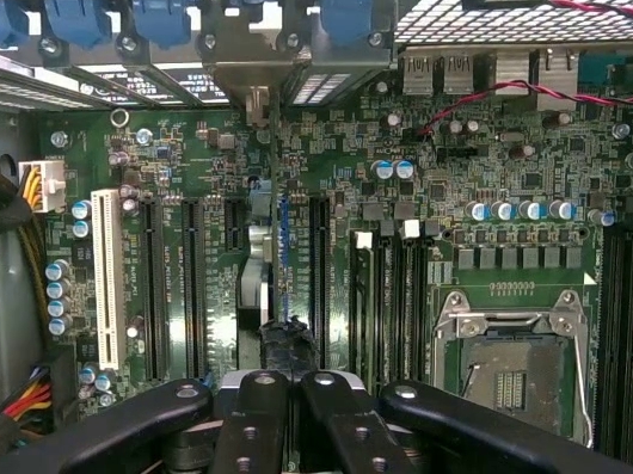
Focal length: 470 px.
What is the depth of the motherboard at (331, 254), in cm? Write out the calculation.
Physical size ~ 28.1 cm
Opposite edges: (46, 238), (616, 270)
Size in pixels = sqrt((616 - 46)**2 + (270 - 238)**2) = 571 px
Distance = focal length * physical size / size in pixels = 470 * 28.1 / 571 = 23.1 cm
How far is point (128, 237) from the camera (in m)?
0.231
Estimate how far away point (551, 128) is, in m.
0.220
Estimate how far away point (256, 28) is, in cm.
11.5
